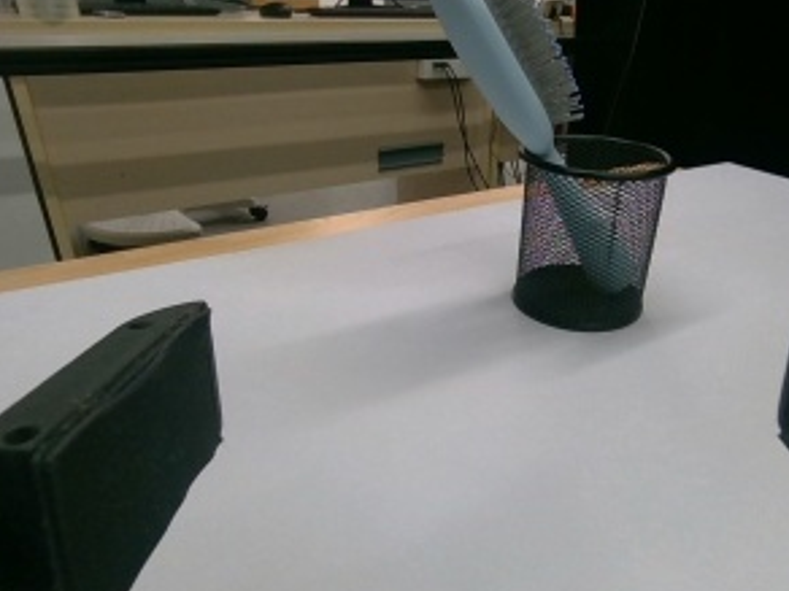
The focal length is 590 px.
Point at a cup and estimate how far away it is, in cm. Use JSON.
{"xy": [593, 198], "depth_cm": 31.2}
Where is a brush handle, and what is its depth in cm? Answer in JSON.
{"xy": [476, 36], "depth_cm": 27.8}
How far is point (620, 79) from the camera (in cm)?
148.7
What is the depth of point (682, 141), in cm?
164.4
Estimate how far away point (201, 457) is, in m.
0.09
